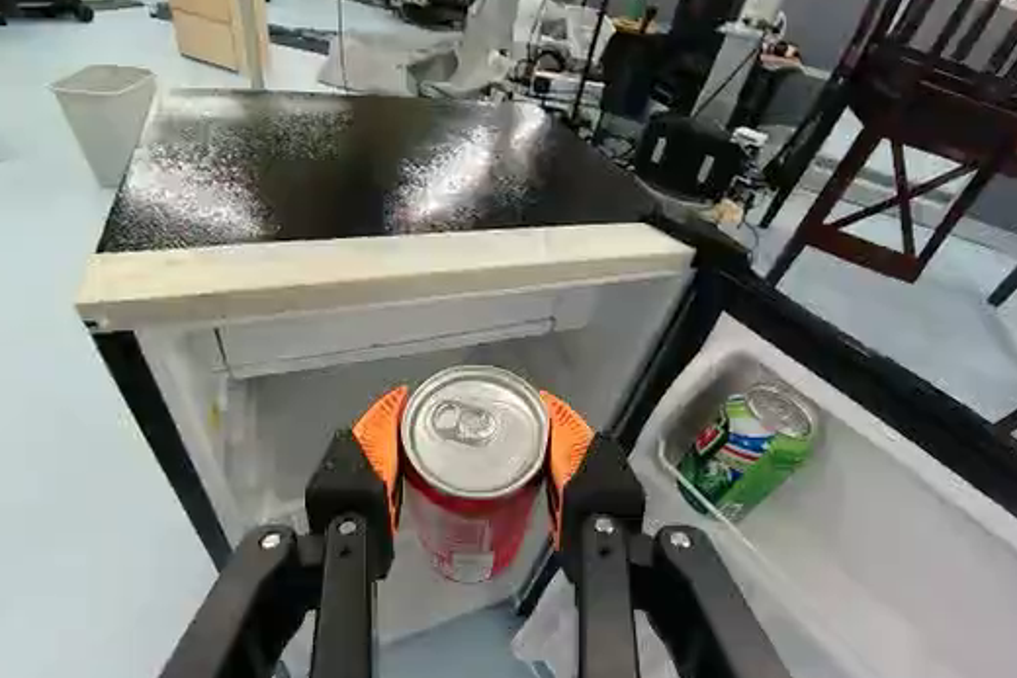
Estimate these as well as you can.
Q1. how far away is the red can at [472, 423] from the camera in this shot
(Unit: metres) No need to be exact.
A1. ~0.16 m.

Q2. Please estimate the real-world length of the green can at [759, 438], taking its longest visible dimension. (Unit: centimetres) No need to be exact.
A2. ~11 cm.

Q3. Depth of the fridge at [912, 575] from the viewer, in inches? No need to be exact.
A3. ~13 in.

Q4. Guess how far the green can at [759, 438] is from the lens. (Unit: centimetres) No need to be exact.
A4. ~34 cm.

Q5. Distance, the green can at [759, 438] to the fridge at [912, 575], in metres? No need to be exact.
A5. ~0.15 m.

